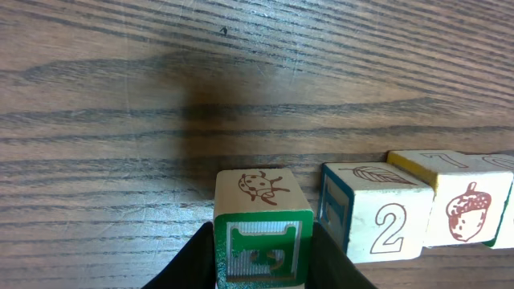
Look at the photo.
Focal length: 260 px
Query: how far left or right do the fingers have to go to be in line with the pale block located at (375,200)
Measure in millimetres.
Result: right 41mm
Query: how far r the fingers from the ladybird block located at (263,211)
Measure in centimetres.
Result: about 2.3cm
